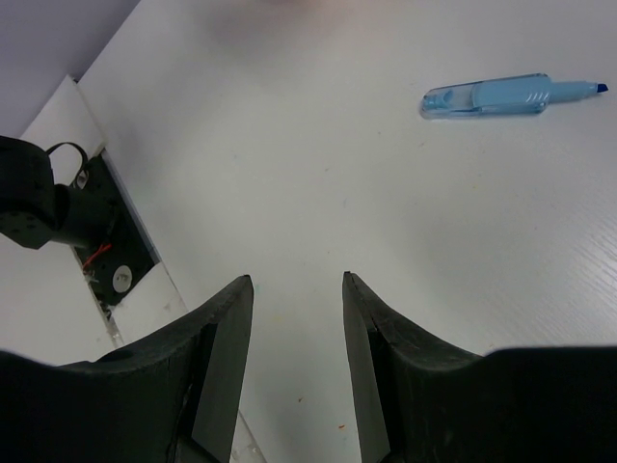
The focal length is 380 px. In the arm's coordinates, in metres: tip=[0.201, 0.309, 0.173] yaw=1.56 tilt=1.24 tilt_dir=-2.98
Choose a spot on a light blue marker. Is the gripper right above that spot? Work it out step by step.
Light blue marker: at (523, 94)
Going straight down, the gripper lands at: (397, 319)
Offset right in the picture ≈ 0.105 m
Offset up in the picture ≈ 0.140 m
Picture right, in the arm's axes = (cos(yaw), sin(yaw)) = (cos(1.56), sin(1.56)) = (0.011, 1.000)
Picture up, in the arm's axes = (-sin(yaw), cos(yaw)) = (-1.000, 0.011)
Move = offset right × picture right + offset up × picture up = 0.105 × (0.011, 1.000) + 0.140 × (-1.000, 0.011) = (-0.139, 0.107) m
Goal = tip + move = (0.201, 0.309) + (-0.139, 0.107) = (0.062, 0.416) m
Length of the move = √((-0.139)² + 0.107²) = 0.175 m
Lined up (within 0.02 m)? 0.175 ≥ 0.02, so no
